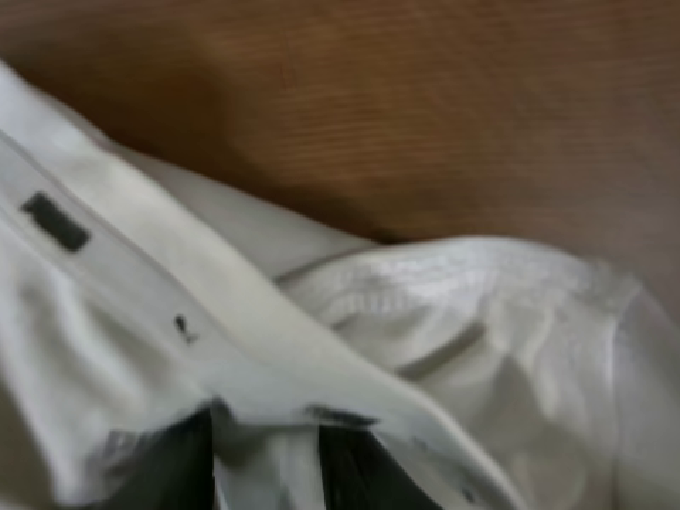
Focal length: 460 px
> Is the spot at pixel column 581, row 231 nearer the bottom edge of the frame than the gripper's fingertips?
no
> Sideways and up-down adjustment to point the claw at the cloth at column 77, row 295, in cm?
left: 4.8 cm and up: 1.6 cm
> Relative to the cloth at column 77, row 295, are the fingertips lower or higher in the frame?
lower
